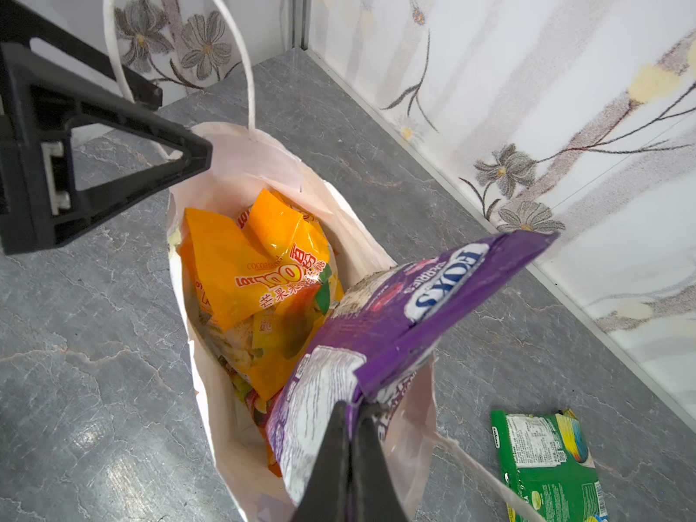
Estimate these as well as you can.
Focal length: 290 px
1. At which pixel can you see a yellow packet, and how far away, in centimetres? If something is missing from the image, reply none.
x=265, y=271, 26.5cm
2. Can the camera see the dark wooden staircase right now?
nope
